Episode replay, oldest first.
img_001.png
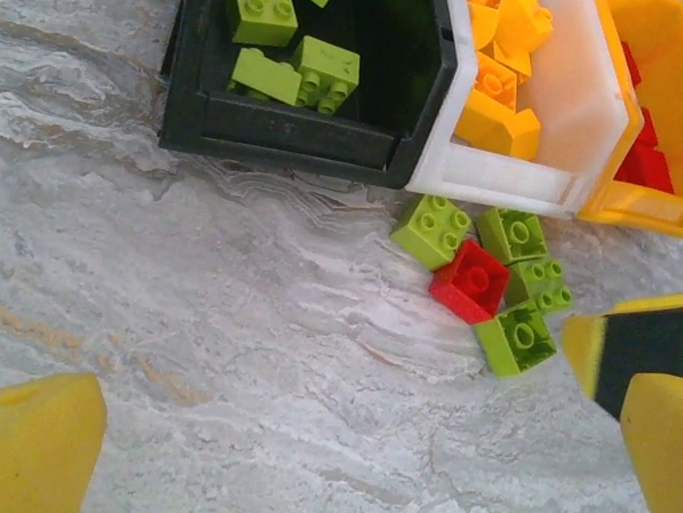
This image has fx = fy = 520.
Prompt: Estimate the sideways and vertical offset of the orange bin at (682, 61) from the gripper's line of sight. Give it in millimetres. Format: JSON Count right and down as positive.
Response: {"right_mm": 239, "down_mm": -3}

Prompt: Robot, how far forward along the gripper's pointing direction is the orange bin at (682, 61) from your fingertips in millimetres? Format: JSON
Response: {"estimate_mm": 329}

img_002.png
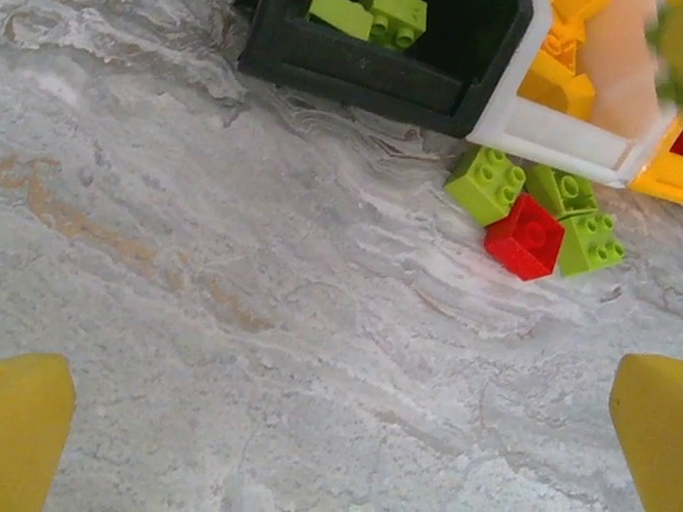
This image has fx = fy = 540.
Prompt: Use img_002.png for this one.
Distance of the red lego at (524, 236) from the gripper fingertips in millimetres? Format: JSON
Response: {"estimate_mm": 201}

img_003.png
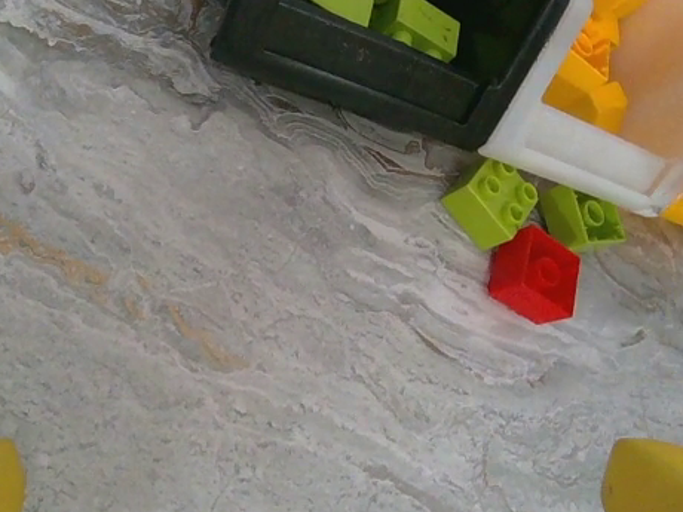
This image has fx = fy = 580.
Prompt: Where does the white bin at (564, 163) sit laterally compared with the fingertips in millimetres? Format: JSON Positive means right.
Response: {"right_mm": 114}

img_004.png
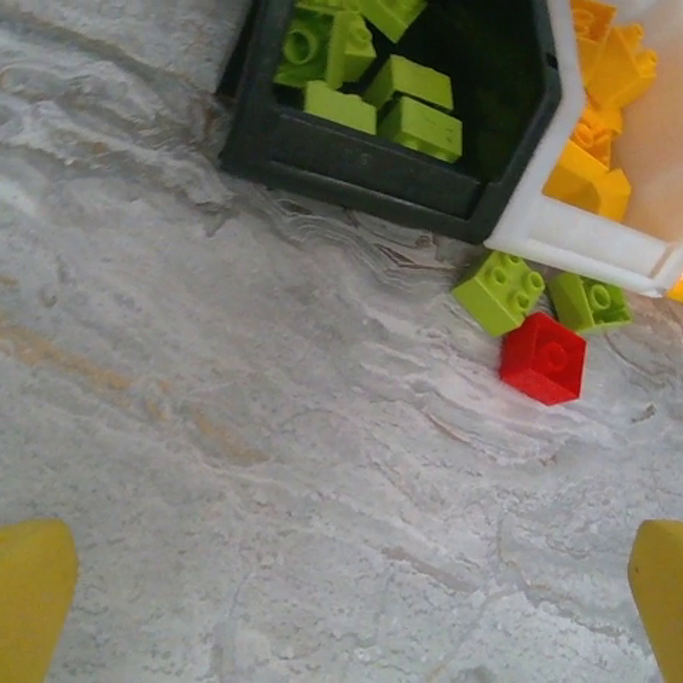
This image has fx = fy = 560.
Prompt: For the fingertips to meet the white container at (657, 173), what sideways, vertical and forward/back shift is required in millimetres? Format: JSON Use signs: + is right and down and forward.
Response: {"right_mm": 167, "down_mm": -25, "forward_mm": 245}

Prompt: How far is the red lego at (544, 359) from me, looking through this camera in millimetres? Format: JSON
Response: {"estimate_mm": 253}

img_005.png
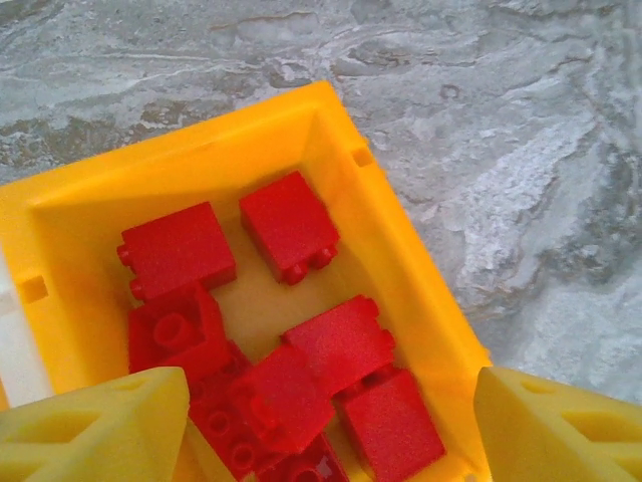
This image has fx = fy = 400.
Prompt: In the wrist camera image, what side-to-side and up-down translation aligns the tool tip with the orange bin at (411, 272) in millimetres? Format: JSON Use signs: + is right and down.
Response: {"right_mm": 28, "down_mm": -3}

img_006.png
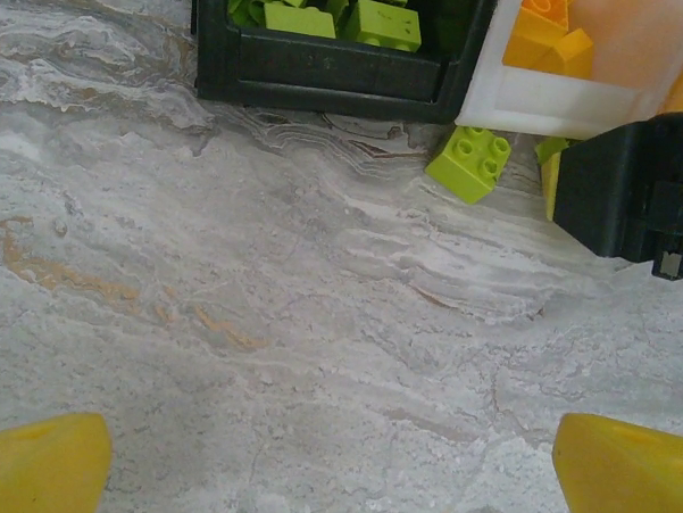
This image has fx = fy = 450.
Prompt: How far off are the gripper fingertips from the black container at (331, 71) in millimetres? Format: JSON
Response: {"estimate_mm": 151}

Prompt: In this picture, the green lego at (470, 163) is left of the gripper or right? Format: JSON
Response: {"estimate": "right"}

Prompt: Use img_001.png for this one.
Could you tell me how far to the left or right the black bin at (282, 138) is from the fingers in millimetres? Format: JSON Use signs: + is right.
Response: {"right_mm": -35}

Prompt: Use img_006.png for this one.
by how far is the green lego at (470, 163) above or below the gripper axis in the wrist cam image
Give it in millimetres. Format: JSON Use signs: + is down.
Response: {"down_mm": -25}

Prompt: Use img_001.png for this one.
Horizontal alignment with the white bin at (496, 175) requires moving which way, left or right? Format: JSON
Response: {"estimate": "right"}

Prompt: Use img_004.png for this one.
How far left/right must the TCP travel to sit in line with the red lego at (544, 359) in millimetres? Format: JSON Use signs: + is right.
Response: {"right_mm": 88}

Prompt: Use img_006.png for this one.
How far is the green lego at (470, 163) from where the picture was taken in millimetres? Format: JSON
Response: {"estimate_mm": 220}

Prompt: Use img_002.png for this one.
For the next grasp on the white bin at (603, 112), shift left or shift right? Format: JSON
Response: {"estimate": "right"}

